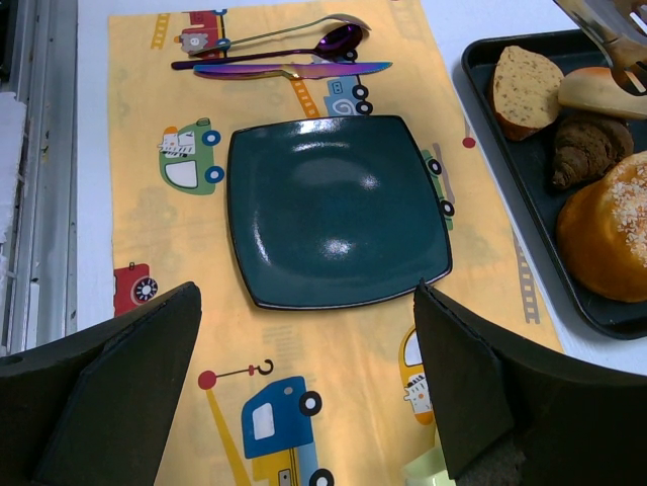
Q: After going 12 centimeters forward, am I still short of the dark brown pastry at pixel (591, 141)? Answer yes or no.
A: yes
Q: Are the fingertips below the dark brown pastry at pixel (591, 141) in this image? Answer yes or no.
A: Yes.
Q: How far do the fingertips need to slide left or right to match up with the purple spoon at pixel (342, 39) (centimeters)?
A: Maybe 2.4 centimeters right.
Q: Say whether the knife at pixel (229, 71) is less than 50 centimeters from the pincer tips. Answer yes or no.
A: yes
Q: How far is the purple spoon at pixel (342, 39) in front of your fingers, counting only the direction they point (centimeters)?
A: 37.0 centimeters from the fingertips.
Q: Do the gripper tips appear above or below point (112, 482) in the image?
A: The gripper tips appear above point (112, 482) in the image.
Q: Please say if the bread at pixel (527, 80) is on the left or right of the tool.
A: right
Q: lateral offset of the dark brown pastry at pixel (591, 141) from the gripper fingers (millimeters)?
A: 263 millimeters right or so.
